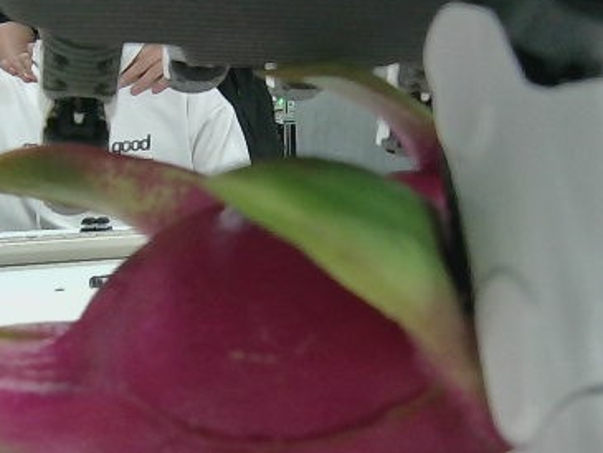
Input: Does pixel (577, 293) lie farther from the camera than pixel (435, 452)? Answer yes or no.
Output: no
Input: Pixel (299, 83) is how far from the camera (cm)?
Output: About 12.5 cm.
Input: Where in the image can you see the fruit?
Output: (242, 417)
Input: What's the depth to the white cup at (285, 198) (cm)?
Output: No white cup in view, so I can't say.
